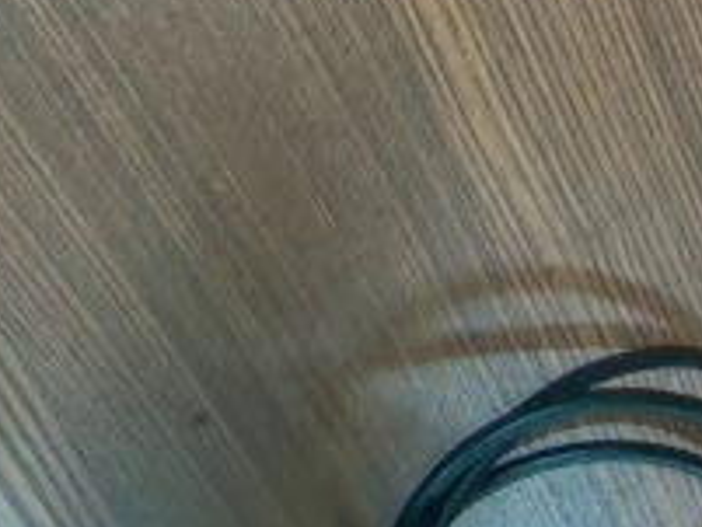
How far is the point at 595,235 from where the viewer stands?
29.6 centimetres

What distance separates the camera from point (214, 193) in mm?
269

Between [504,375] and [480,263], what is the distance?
34 millimetres

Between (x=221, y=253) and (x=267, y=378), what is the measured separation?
0.038 m

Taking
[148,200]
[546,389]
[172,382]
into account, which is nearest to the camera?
[148,200]

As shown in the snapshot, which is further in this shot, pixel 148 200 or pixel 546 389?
pixel 546 389

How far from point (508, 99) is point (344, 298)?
2.47 inches

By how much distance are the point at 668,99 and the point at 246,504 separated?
0.149 meters

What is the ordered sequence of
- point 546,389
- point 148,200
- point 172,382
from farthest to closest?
point 546,389
point 172,382
point 148,200

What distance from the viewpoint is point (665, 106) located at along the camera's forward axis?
0.936ft

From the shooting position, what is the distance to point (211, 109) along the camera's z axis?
0.853 feet

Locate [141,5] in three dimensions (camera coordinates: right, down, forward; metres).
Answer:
(-0.047, -0.058, 0.246)

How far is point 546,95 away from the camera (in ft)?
0.910

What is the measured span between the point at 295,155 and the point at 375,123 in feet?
0.067

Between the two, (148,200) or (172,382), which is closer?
(148,200)

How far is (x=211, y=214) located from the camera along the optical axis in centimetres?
27.1

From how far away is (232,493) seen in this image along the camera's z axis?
306 mm

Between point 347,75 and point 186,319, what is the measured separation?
72 millimetres

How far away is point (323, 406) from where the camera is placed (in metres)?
0.300

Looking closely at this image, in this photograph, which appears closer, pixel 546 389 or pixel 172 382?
pixel 172 382

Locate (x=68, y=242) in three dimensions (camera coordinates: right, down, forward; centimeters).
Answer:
(-6.8, -0.5, 26.6)

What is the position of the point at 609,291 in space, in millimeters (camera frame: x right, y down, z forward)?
(64, 7, 304)

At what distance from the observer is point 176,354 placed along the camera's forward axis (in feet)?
0.934
